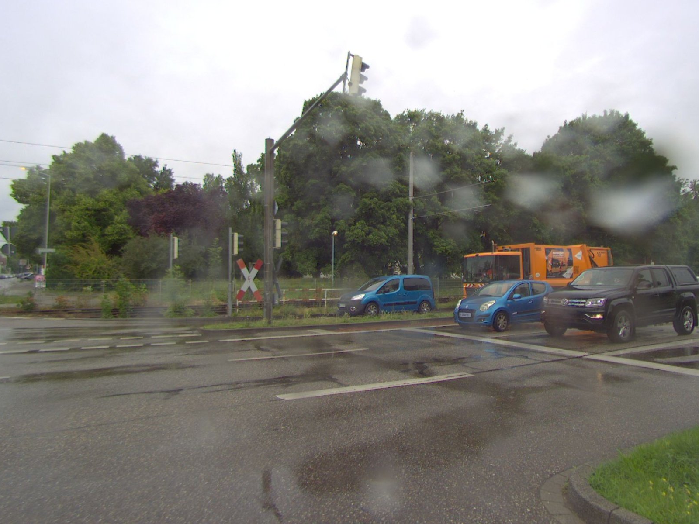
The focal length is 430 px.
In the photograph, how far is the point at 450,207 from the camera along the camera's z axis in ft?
124

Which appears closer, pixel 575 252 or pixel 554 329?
pixel 554 329

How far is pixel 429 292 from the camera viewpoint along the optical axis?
1889 cm

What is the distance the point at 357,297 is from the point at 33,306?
1503 cm

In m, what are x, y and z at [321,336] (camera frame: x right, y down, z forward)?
(-0.89, 2.29, 13.88)

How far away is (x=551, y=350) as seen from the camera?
10162 millimetres

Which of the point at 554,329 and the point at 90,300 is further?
the point at 90,300

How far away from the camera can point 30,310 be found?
55.5ft

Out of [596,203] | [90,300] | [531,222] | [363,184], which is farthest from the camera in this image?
[596,203]

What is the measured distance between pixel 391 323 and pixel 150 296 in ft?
46.0

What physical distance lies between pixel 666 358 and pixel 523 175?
43805 millimetres

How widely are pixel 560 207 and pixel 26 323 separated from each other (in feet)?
159

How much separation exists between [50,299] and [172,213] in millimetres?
15509

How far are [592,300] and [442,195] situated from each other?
119ft

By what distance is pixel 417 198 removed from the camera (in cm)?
3516

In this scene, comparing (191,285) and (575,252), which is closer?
(575,252)

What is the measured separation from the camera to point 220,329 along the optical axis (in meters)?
12.4

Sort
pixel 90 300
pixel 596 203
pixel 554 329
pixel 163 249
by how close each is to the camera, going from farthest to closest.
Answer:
pixel 596 203 > pixel 163 249 > pixel 90 300 > pixel 554 329

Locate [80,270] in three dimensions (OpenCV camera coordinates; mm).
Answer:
(-20119, 645, 33030)

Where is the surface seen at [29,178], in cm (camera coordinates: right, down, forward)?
(-3245, -809, 4493)

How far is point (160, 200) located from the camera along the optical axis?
3907 cm

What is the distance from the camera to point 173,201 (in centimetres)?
4004

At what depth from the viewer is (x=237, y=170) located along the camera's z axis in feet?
119
